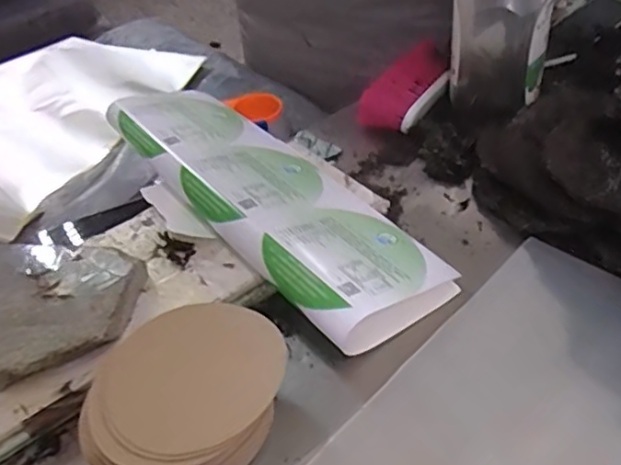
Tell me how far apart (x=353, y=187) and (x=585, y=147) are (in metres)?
0.25

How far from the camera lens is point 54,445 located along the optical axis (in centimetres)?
53.4

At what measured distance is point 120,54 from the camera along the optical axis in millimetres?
1256

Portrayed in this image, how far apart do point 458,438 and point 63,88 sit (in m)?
0.98

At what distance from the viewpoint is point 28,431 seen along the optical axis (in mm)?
532

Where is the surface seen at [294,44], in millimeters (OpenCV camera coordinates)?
(-27, -335, 1128)

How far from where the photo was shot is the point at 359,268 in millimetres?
589

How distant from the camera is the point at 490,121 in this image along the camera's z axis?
0.83 meters

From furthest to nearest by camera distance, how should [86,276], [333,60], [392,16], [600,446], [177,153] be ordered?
[333,60], [392,16], [177,153], [86,276], [600,446]

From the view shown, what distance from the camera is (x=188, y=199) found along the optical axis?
0.71 metres

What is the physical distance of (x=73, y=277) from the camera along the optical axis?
600mm

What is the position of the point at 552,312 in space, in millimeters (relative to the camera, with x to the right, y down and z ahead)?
(229, 76, 586)

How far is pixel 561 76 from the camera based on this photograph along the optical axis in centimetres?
92.4

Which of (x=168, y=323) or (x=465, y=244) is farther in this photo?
(x=465, y=244)

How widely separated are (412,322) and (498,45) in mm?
495

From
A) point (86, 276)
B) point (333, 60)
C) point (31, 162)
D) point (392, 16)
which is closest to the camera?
point (86, 276)

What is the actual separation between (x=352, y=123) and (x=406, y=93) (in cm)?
8.3

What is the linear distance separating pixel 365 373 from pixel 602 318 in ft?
0.76

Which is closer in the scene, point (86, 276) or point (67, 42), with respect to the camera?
point (86, 276)

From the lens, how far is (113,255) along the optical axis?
2.014 feet

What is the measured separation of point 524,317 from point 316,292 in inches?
7.97

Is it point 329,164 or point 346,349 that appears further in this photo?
point 329,164

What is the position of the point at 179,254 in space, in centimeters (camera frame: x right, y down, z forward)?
(-13.3, 2.2, 65.3)
